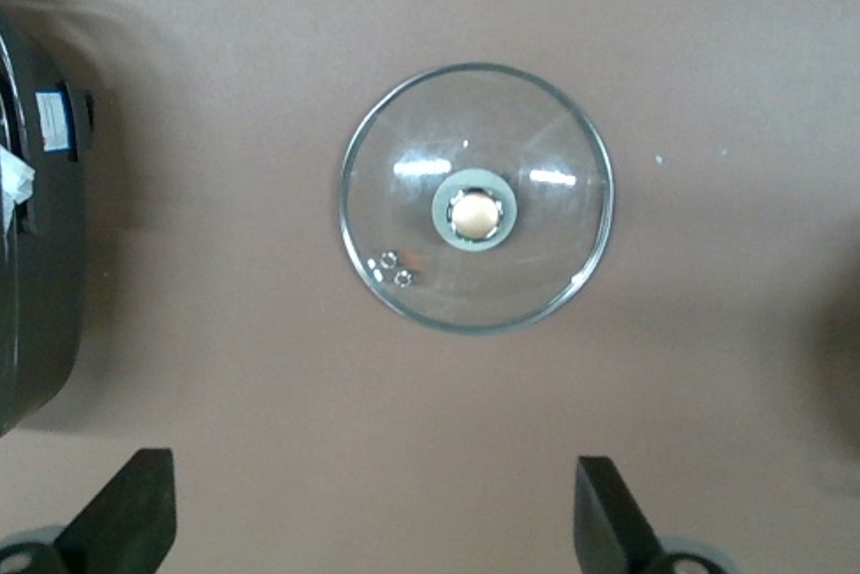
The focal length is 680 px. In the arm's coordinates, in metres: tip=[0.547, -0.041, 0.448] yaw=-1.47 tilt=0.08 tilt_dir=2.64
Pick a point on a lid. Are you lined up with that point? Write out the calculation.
Lid: at (477, 183)
Spot straight below the gripper: (431, 226)
Gap right in the picture ≈ 0.039 m
Gap up in the picture ≈ 0.040 m
Picture right, in the arm's axes = (cos(yaw), sin(yaw)) = (cos(-1.47), sin(-1.47)) = (0.101, -0.995)
Picture up, in the arm's axes = (-sin(yaw), cos(yaw)) = (0.995, 0.101)
Move = gap right × picture right + gap up × picture up = 0.039 × (0.101, -0.995) + 0.040 × (0.995, 0.101) = (0.044, -0.035) m
Target = tip + move = (0.547, -0.041) + (0.044, -0.035) = (0.591, -0.076) m
Distance to move = √(0.044² + (-0.035)²) = 0.056 m
Lined up (within 0.02 m)? 0.056 ≥ 0.02, so no
